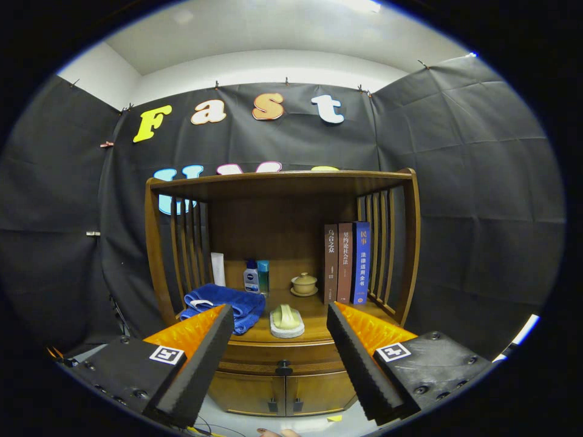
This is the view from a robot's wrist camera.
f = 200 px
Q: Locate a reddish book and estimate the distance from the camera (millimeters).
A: x=345, y=262, 521 millimeters
